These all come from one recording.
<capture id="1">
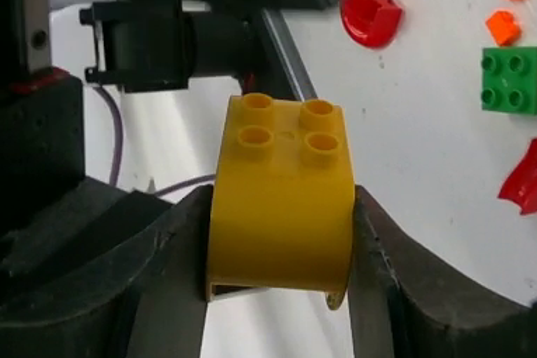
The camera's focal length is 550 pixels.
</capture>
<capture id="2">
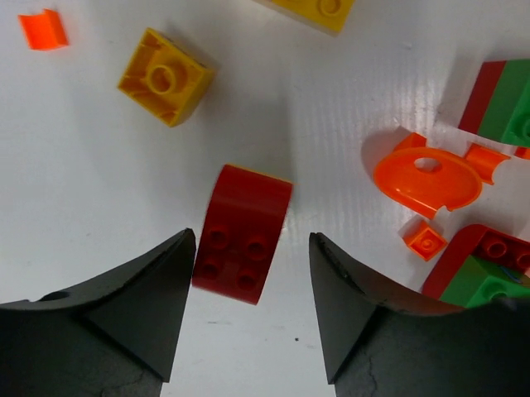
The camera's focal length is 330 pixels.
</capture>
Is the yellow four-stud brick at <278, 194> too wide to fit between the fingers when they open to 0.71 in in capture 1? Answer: Yes.
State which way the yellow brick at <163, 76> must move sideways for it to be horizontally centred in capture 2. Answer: Right.
